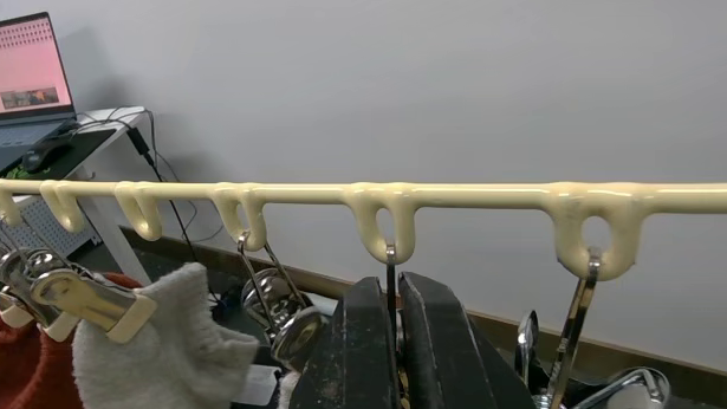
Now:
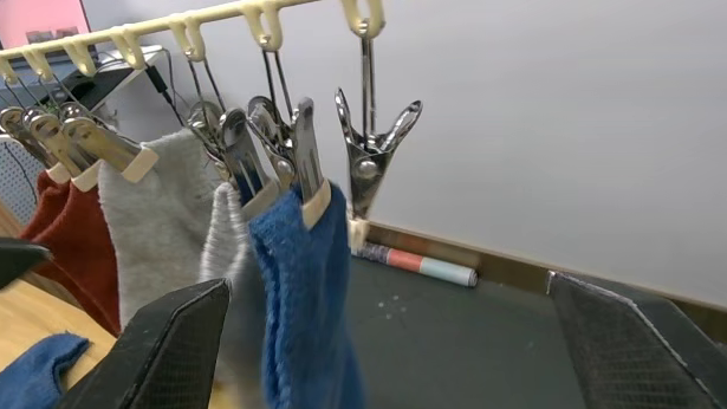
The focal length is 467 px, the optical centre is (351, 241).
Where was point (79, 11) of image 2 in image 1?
[59, 74]
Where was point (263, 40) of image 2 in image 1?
moved
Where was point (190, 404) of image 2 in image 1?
on the gripper
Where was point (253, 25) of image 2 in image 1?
moved
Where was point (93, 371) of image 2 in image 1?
on the gripper
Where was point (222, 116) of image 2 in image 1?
moved
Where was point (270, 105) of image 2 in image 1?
moved
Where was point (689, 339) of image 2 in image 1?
on the gripper
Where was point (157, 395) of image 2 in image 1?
on the gripper
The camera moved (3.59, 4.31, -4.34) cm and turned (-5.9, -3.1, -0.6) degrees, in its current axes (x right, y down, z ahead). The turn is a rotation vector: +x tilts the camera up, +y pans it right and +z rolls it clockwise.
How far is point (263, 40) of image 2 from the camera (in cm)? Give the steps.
Same point in image 1: it moved, so can't triangulate
Depth ≈ 15.9 cm
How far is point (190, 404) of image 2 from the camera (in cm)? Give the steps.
Same point in image 1: it moves with the camera, so can't triangulate
Depth ≈ 7.9 cm
